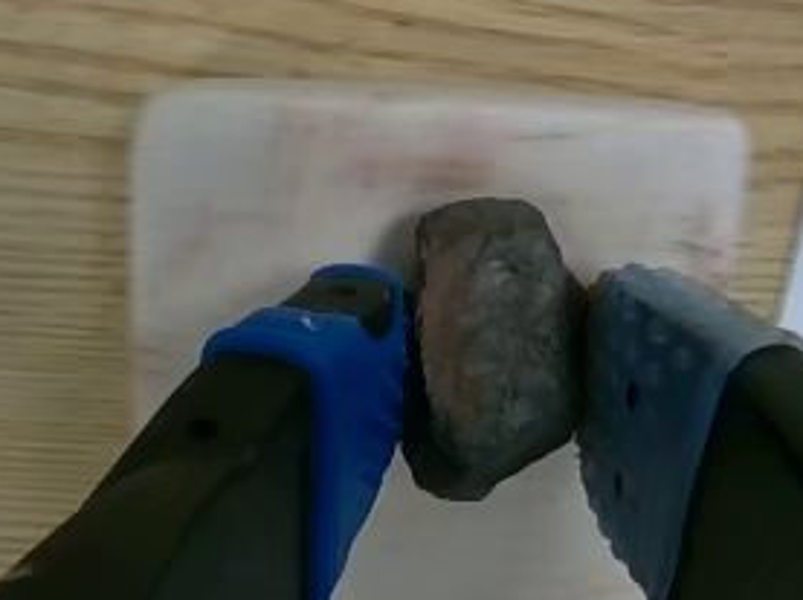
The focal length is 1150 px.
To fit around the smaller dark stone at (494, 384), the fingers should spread 20 mm.
